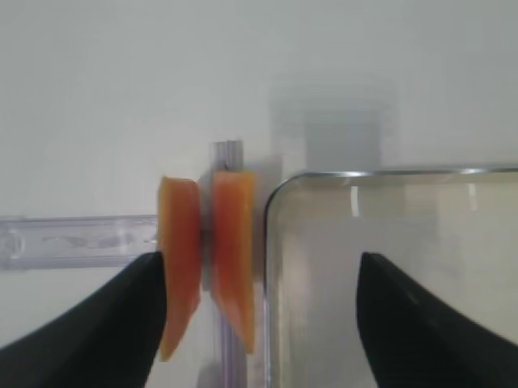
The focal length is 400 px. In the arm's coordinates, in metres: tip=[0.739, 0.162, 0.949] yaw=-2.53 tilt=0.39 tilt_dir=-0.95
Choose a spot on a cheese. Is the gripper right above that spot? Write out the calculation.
Cheese: pixel (233, 250)
Going straight down, the gripper lands at: (260, 219)
Error right in the image ≈ -0.014 m
Error up in the image ≈ -0.008 m
Image right, in the arm's axes = (cos(yaw), sin(yaw)) = (cos(-2.53), sin(-2.53)) = (-0.819, -0.574)
Image up, in the arm's axes = (-sin(yaw), cos(yaw)) = (0.574, -0.819)
Move = error right × image right + error up × image up = -0.014 × (-0.819, -0.574) + (-0.008) × (0.574, -0.819) = (0.007, 0.015) m
Goal = tip + move = (0.739, 0.162) + (0.007, 0.015) = (0.746, 0.177) m
Length of the move = √(0.007² + 0.015²) = 0.017 m
Lined up (within 0.02 m)? 0.017 < 0.02, so yes
